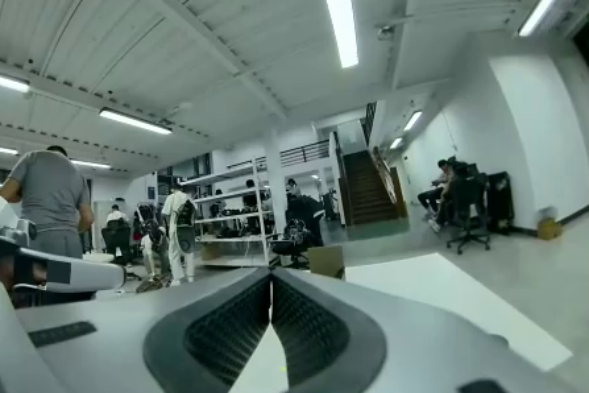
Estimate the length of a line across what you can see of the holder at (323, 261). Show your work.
Physical size ≈ 7.8 cm
Edge pixels: (308, 262), (343, 262)
Apparent size = 343 - 308 = 35 px
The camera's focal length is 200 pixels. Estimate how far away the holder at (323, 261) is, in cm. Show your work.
Depth = focal length × physical size / apparent size = 200 × 7.8 / 35 = 44.6 cm
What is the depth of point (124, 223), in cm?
311.0
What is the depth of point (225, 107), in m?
3.363
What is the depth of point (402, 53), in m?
2.070
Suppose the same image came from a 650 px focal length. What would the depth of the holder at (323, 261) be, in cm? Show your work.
Depth = focal length × physical size / apparent size = 650 × 7.8 / 35 = 144.9 cm
